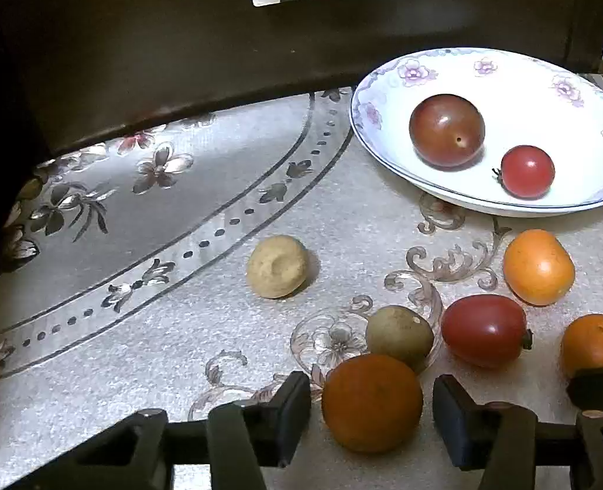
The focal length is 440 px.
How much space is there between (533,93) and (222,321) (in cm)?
25.7

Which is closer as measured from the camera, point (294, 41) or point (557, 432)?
point (557, 432)

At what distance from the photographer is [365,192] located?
0.24m

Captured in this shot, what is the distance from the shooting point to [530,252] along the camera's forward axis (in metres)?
0.16

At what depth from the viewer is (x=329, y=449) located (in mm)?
144

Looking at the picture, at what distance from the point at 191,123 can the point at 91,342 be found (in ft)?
0.56

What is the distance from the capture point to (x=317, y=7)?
10.61 inches

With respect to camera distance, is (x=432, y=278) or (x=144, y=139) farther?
(x=144, y=139)

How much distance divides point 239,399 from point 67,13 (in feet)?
0.87

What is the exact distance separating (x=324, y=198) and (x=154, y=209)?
0.10 m

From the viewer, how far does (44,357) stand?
0.19 metres

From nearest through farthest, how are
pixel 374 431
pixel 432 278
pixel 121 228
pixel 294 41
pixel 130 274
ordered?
pixel 374 431 → pixel 432 278 → pixel 130 274 → pixel 121 228 → pixel 294 41

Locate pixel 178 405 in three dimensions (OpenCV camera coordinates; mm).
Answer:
(-52, 63, 164)

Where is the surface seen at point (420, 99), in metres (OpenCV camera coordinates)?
(0.078, -0.101, 0.280)

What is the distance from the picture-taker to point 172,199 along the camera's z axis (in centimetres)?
25.5

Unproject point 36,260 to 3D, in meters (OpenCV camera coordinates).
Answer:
(-0.167, 0.006, 0.237)

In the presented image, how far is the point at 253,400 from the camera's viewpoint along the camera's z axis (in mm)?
160

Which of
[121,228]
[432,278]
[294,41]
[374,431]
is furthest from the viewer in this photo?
[294,41]

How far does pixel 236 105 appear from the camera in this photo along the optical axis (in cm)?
31.4

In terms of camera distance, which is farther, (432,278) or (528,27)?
(528,27)

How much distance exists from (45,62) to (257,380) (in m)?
0.26

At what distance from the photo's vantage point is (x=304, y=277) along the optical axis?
190mm

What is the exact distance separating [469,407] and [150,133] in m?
0.28
